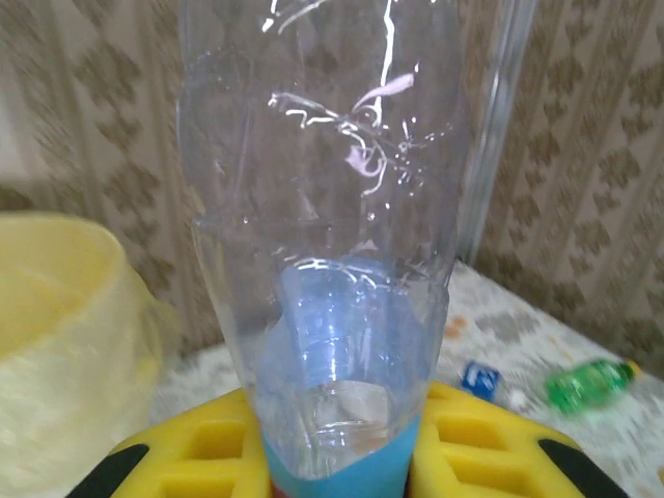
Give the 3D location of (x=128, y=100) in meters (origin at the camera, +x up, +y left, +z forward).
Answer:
(0.177, 0.245, 0.473)

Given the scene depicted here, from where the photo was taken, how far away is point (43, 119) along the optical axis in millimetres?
435

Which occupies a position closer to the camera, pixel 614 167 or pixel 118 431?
pixel 118 431

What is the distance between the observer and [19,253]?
43.1cm

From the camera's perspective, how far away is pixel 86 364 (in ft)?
0.951

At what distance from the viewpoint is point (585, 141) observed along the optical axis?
72.7cm

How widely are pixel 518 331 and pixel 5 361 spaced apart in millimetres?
751

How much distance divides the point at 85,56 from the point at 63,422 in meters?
0.372

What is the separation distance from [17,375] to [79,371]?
3.8 cm

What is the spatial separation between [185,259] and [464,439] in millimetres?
588

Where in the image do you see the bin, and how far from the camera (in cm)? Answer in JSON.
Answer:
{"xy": [62, 342], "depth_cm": 27.3}

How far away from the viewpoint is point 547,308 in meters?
0.874

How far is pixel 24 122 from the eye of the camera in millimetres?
427

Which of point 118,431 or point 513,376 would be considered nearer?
point 118,431

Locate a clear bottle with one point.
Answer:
(322, 208)

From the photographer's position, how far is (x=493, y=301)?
2.742 feet

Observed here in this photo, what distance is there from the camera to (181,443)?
67mm

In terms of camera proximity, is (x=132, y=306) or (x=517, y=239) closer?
(x=132, y=306)

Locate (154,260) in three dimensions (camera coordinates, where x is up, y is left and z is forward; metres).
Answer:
(-0.016, 0.260, 0.577)
